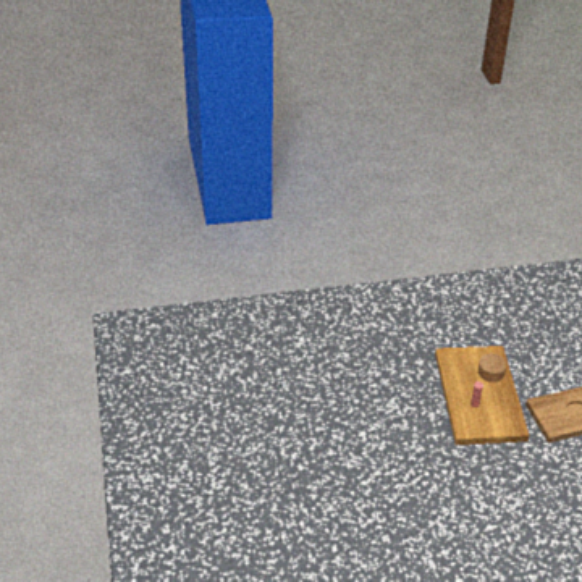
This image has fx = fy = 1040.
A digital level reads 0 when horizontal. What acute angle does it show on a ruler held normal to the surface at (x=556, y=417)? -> about 89°
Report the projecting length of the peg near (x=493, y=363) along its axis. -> about 1.3 centimeters
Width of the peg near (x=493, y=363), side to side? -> about 2.5 centimeters
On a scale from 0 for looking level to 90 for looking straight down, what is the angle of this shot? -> about 42°
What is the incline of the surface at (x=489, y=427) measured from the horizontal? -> about 0°
